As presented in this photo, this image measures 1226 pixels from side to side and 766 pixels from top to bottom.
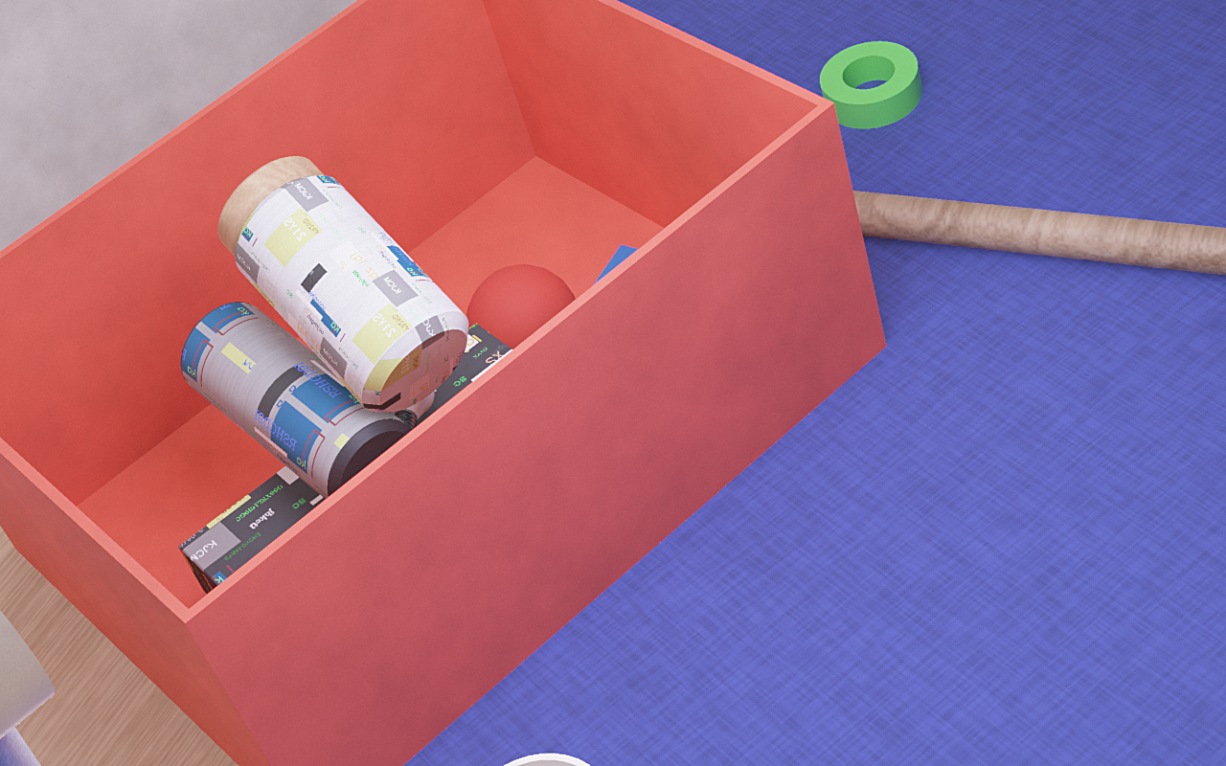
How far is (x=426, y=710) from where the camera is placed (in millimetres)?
1075

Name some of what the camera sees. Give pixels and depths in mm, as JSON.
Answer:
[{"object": "jar", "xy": [343, 284], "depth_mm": 1050}]

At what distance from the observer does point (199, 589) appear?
3.913ft

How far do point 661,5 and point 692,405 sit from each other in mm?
444

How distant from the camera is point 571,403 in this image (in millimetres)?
1050

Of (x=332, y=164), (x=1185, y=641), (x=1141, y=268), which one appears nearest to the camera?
(x=1185, y=641)

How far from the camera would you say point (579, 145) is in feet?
4.35

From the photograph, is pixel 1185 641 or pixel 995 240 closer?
pixel 1185 641

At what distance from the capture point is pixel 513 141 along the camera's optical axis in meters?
1.37

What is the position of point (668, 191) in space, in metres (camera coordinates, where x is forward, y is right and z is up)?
(1.273, 0.032, 0.110)

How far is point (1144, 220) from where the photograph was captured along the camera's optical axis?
46.72 inches

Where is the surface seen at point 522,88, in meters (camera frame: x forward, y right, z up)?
(1.337, -0.054, 0.177)

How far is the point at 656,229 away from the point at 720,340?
0.22 m

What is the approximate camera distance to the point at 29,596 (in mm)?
1225

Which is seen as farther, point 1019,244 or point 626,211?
point 626,211

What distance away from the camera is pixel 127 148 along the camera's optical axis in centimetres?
176.6

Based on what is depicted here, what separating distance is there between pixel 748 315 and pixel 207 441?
1.141 ft

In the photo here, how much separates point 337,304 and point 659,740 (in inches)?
10.11
